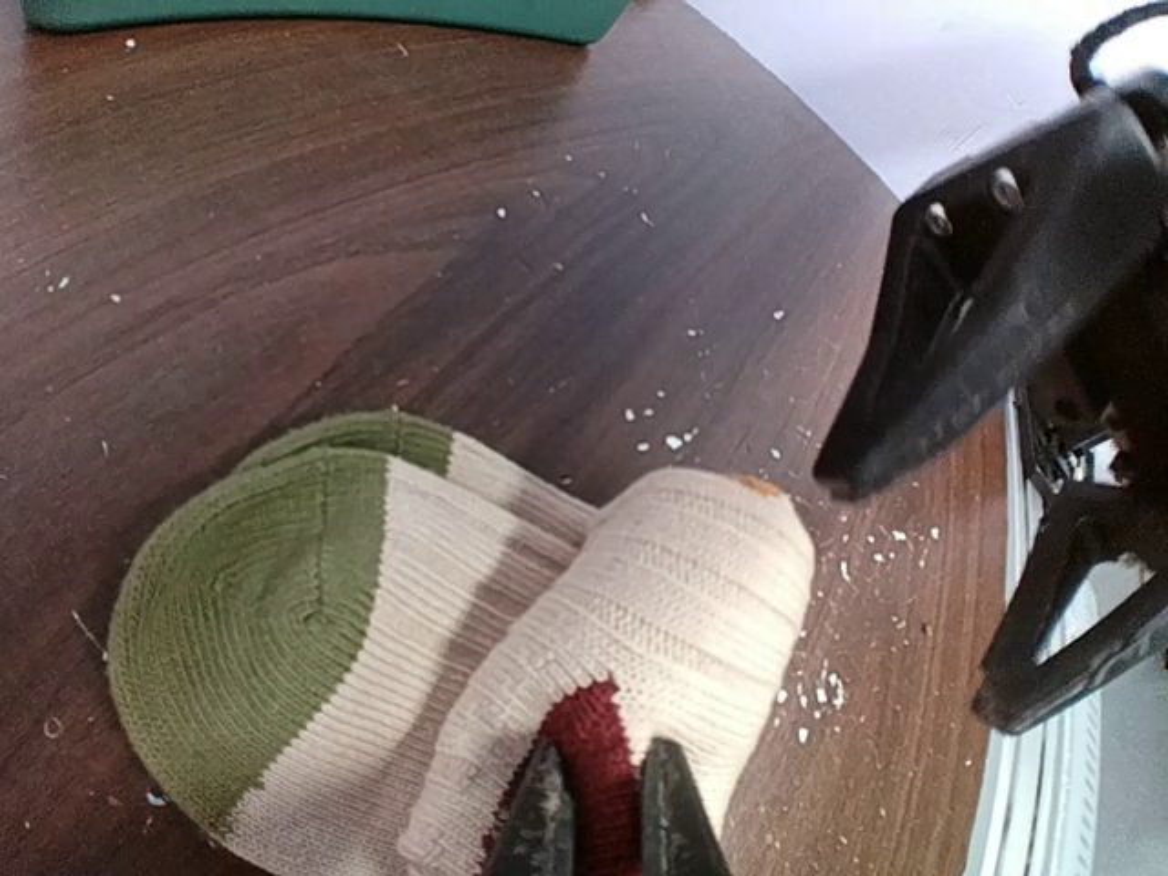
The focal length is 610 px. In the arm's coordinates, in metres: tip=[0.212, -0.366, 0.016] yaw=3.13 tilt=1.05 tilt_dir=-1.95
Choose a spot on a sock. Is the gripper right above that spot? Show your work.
Sock: pixel (667, 630)
Where the gripper would land: (606, 768)
Gap right in the picture ≈ 0.002 m
Gap up in the picture ≈ 0.022 m
Picture right, in the arm's axes = (cos(yaw), sin(yaw)) = (cos(3.13), sin(3.13)) = (-1.000, 0.012)
Picture up, in the arm's axes = (-sin(yaw), cos(yaw)) = (-0.012, -1.000)
Move = gap right · picture right + gap up · picture up = 0.002 · (-1.000, 0.012) + 0.022 · (-0.012, -1.000) = (-0.002, -0.022) m
Goal = tip + move = (0.212, -0.366) + (-0.002, -0.022) = (0.210, -0.388) m
Distance to move = √((-0.002)² + (-0.022)²) = 0.022 m
Lined up (within 0.02 m)? 0.022 ≥ 0.02, so no
